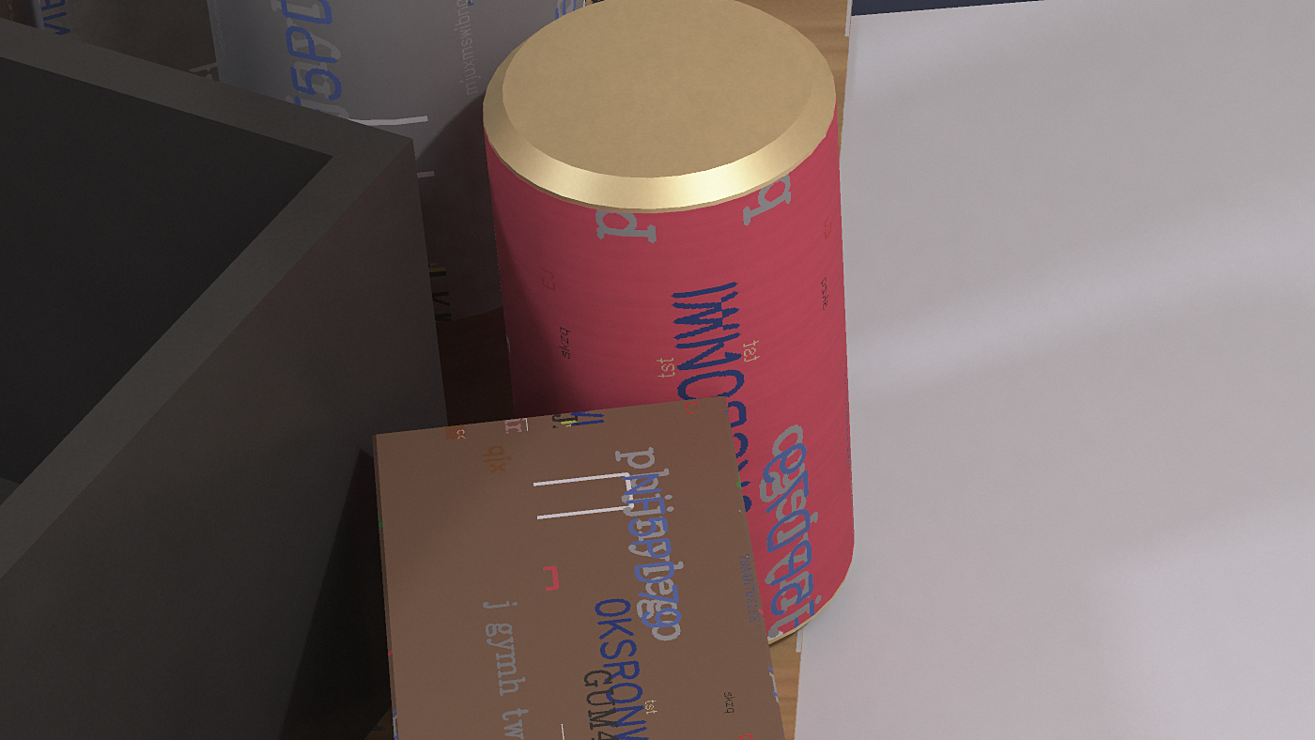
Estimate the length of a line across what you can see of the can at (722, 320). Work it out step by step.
Physical size ≈ 6.5 cm
Opposite edges: (505, 329), (844, 315)
Apparent size = √((844 - 505)² + (329 - 315)²) = 339 px
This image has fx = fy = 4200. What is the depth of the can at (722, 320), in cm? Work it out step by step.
Depth = focal length × physical size / apparent size = 4200 × 6.5 / 339 = 80.5 cm
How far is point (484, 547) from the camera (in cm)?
75.8
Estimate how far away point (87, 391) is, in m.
0.85
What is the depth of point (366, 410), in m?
0.79
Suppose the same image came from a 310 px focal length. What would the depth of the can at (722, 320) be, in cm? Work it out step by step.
Depth = focal length × physical size / apparent size = 310 × 6.5 / 339 = 5.9 cm
